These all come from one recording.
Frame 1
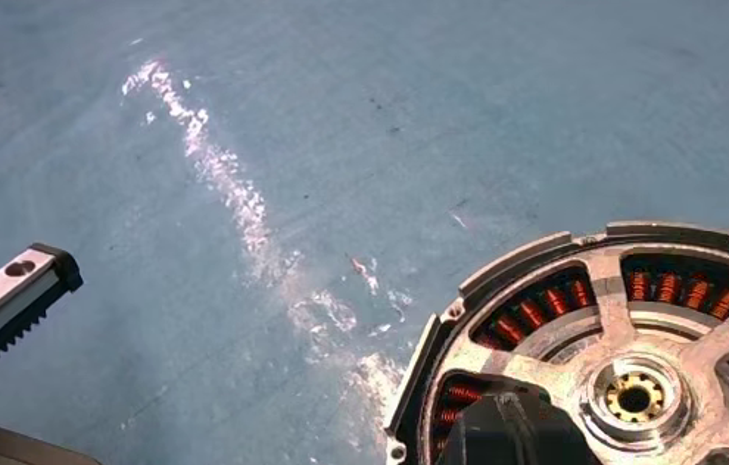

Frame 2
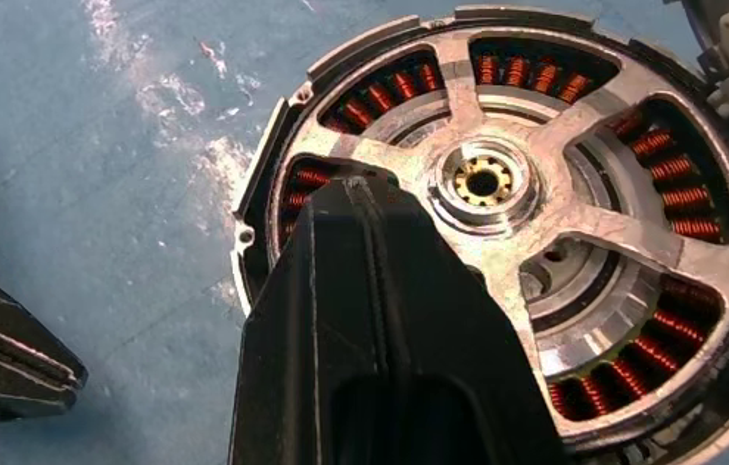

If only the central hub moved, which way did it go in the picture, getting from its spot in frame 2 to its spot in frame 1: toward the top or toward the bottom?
toward the bottom
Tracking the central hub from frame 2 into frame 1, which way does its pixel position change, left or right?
right
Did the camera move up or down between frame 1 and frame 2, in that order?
down
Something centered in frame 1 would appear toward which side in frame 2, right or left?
left
